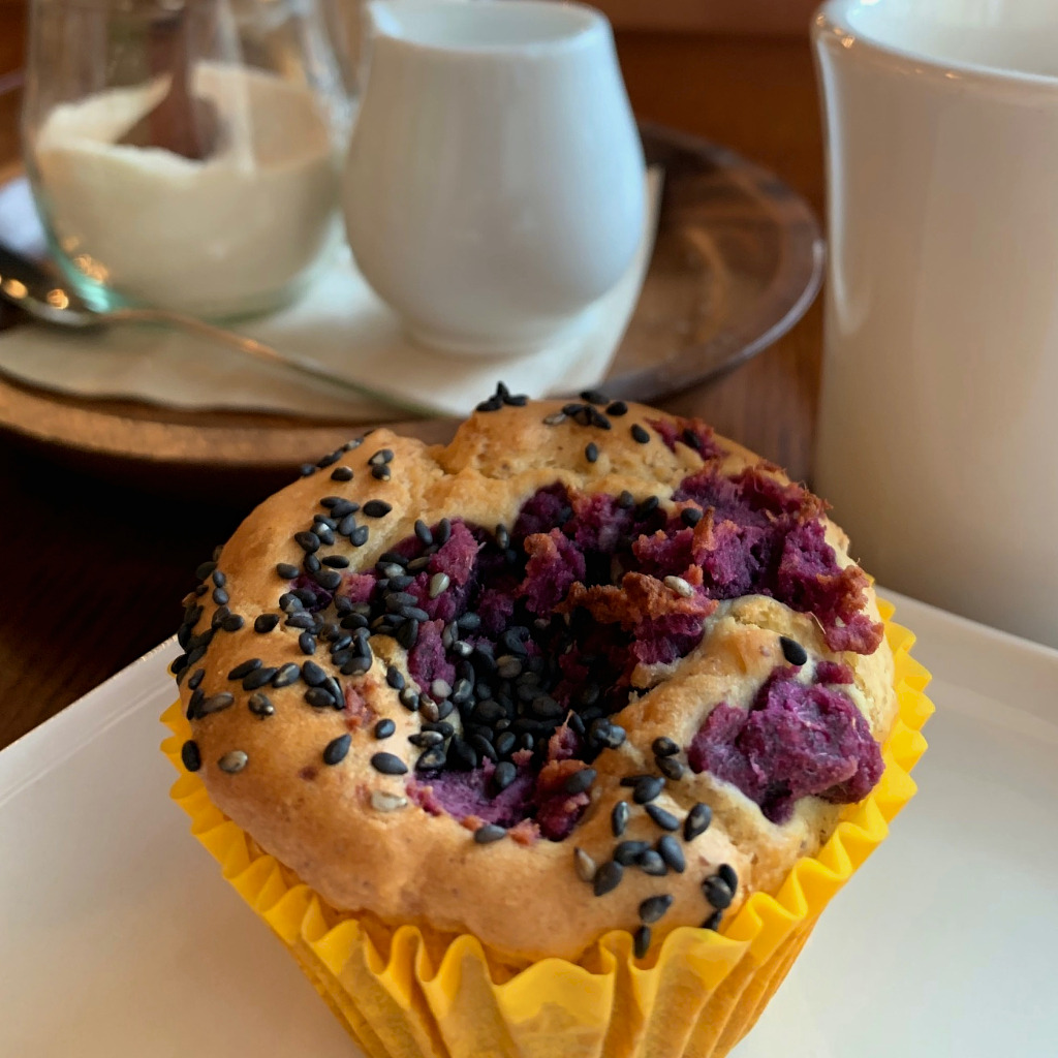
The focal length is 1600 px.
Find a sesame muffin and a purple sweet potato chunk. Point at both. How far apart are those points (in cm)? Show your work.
Sesame muffin: pixel (538, 678), depth ≈ 15.8 cm
Purple sweet potato chunk: pixel (790, 747), depth ≈ 14.8 cm
Offset in the image plane ≈ 2.4 cm
Depth offset = 15.8 − 14.8 = 1.0 cm
Straight-line distance = √(offset in the image plane² + depth offset²) = √(2.4² + 1.0²) = 2.6 cm
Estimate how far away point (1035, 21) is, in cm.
19.3
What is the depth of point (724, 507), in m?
0.173
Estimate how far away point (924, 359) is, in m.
0.186
